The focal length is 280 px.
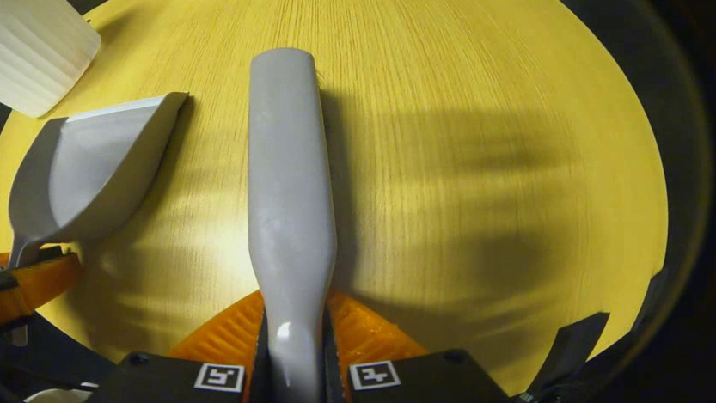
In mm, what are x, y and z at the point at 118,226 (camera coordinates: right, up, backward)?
(-156, -20, -137)

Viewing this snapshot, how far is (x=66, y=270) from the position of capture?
108mm

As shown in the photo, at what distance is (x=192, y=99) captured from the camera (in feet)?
0.542

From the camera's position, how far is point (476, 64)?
17.5 cm

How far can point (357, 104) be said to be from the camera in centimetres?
16.3

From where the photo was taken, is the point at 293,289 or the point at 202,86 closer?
the point at 293,289

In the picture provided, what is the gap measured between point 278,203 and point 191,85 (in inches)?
6.12

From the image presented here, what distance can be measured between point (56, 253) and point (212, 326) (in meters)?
0.155

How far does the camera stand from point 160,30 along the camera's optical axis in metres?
0.192

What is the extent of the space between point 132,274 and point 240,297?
0.081 meters

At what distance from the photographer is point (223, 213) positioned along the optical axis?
0.147 metres

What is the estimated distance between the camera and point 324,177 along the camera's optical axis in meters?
0.105

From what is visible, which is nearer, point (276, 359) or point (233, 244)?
point (276, 359)

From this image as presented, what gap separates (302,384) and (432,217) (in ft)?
0.360

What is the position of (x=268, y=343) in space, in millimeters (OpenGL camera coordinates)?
(-29, -59, -87)

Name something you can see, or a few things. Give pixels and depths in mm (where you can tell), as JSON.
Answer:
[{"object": "dustpan", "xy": [88, 174], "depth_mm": 147}, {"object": "bin", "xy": [15, 58]}]

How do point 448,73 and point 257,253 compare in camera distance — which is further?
point 448,73

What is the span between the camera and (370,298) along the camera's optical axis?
0.139m
